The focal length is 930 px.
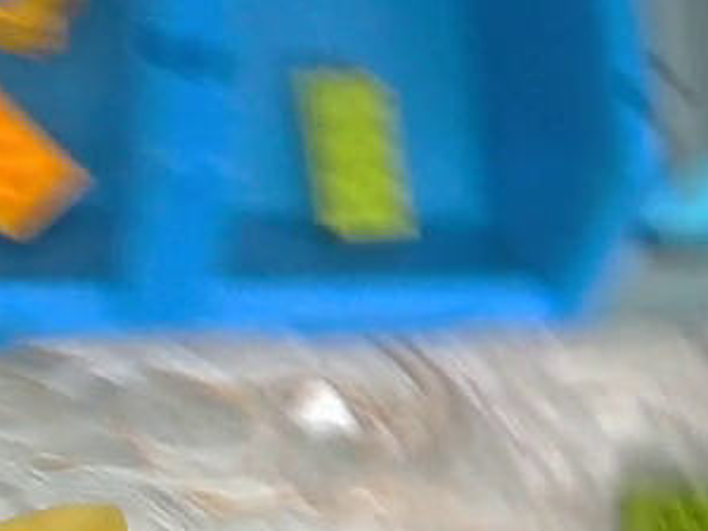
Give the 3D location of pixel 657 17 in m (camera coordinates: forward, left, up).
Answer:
(0.309, -0.105, 0.086)

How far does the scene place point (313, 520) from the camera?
1.162ft

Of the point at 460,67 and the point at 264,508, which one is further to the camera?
the point at 460,67

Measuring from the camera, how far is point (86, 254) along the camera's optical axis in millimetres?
344

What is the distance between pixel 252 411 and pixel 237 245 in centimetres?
6.2

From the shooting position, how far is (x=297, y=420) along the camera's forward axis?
0.36 meters

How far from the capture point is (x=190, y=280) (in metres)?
0.29

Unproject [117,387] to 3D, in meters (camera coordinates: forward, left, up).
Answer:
(0.344, 0.082, -0.042)

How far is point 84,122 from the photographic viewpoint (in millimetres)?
355

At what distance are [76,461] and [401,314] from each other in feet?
0.40

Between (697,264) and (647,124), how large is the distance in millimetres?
85

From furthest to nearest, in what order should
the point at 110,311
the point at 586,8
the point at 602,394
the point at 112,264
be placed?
the point at 602,394 → the point at 112,264 → the point at 586,8 → the point at 110,311

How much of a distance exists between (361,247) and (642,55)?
0.447ft

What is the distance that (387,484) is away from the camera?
1.198 ft

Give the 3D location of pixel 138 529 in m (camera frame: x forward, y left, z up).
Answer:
(0.336, 0.073, -0.090)

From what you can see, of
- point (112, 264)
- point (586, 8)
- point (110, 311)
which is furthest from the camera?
point (112, 264)

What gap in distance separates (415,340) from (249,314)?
0.313 feet

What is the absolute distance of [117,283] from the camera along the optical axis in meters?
0.29

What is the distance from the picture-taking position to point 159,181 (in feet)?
0.83

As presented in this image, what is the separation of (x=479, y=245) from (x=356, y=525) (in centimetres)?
12.1

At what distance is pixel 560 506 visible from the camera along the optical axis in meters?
0.38

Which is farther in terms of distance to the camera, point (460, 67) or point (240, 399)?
point (460, 67)

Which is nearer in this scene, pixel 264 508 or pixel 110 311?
pixel 110 311
